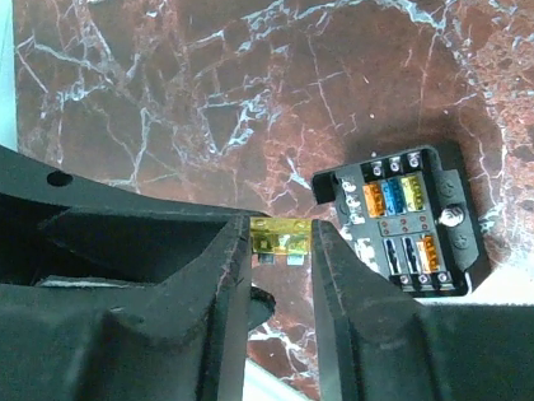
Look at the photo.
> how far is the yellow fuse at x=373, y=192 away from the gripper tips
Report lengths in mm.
152
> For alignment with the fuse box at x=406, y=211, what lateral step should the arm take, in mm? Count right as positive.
+73
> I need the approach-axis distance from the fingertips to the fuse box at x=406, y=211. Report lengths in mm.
81
